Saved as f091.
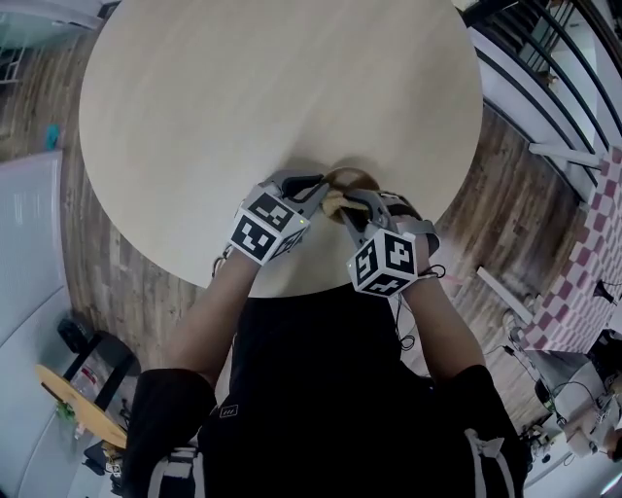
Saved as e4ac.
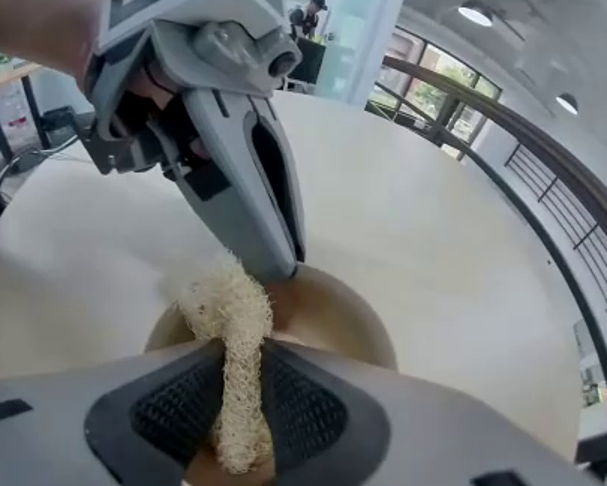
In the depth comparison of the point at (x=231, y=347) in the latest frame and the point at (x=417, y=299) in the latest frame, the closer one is the point at (x=231, y=347) in the latest frame.
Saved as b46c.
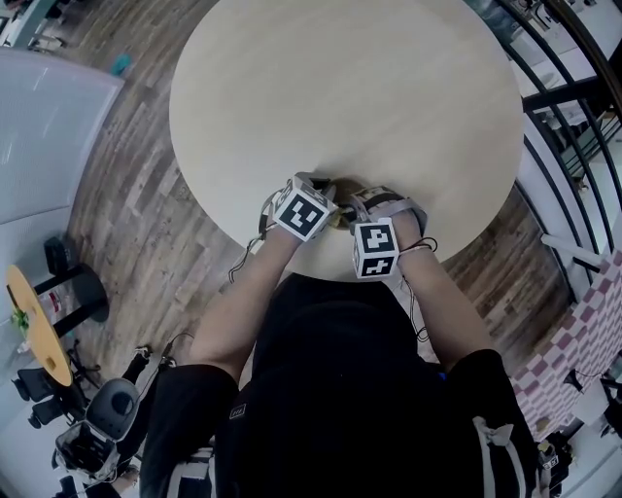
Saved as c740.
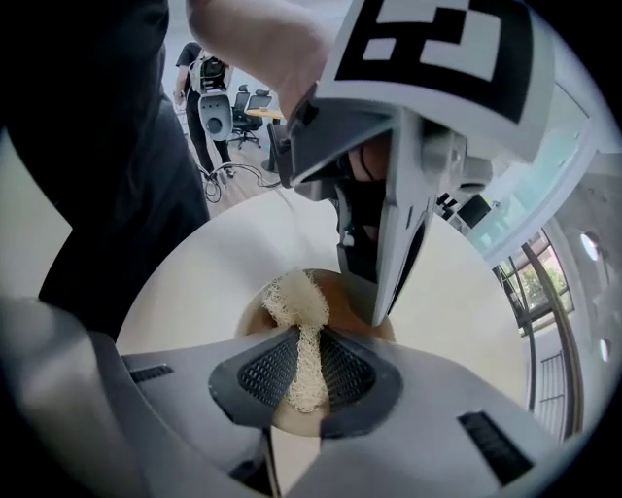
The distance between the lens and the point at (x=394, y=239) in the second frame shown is 0.274 m.
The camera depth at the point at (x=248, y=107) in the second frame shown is 0.105 m.
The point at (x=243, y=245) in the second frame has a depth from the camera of 0.107 m.
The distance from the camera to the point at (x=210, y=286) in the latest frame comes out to 0.146 m.
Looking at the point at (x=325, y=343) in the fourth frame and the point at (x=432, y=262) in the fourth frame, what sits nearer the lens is the point at (x=325, y=343) in the fourth frame.
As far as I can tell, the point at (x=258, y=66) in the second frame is 0.093 m from the camera.
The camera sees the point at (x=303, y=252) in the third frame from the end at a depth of 0.139 m.
